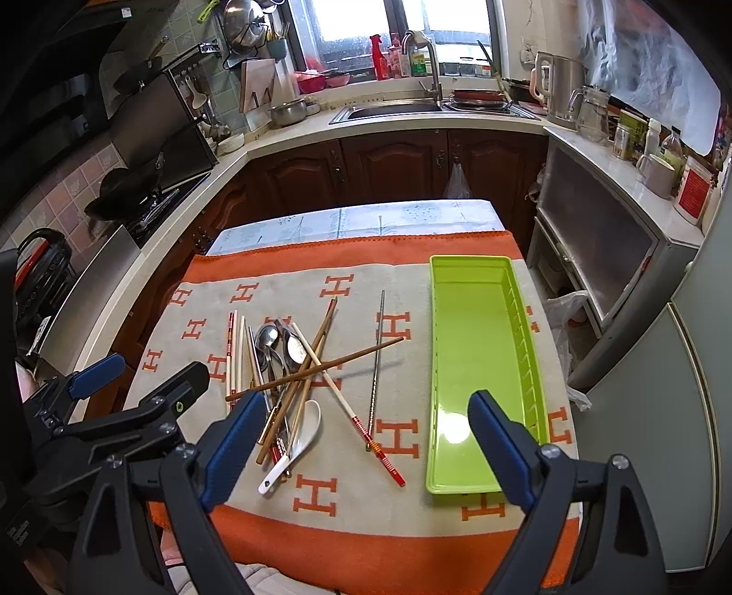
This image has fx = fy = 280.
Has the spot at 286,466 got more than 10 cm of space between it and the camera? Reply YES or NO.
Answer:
YES
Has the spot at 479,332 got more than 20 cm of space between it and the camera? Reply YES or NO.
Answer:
YES
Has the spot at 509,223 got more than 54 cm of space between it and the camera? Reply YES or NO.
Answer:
YES
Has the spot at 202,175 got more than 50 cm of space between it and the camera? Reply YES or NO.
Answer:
YES
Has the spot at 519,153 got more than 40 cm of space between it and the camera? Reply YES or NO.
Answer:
YES
